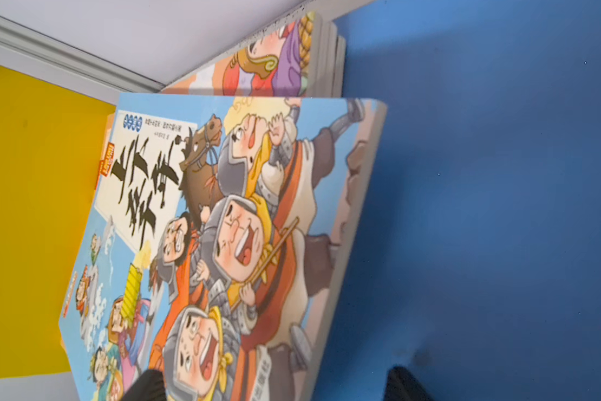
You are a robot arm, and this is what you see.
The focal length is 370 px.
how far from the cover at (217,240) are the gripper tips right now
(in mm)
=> 51 mm
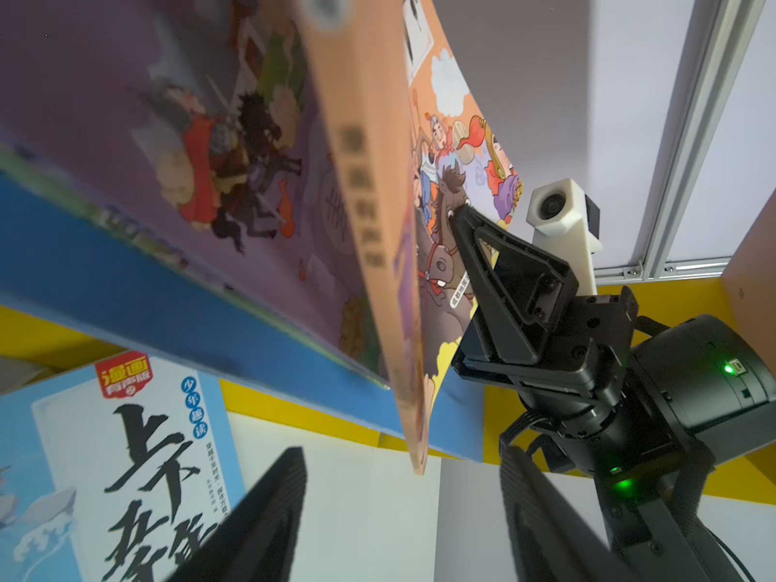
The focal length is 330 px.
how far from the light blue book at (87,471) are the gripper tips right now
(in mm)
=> 166 mm
